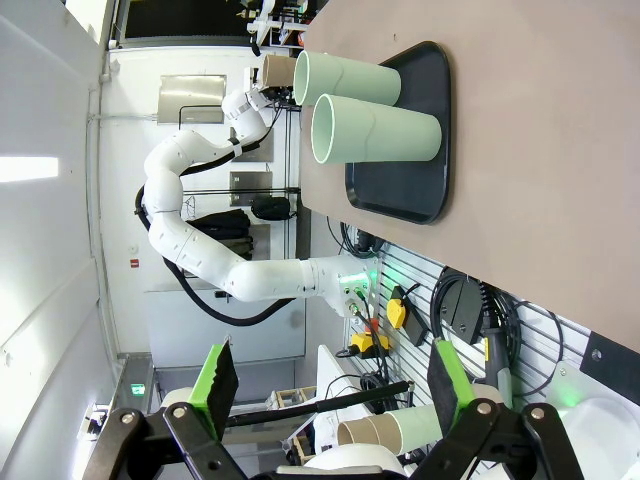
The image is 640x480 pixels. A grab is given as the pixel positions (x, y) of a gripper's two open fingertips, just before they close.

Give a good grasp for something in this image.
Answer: [[438, 191], [453, 219]]

